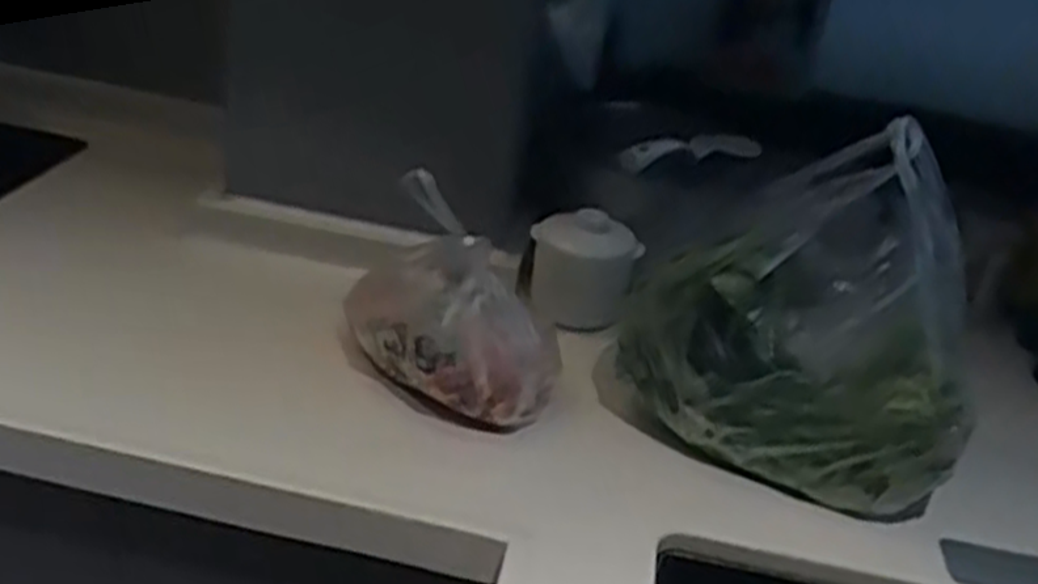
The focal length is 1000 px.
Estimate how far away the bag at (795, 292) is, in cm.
83.6
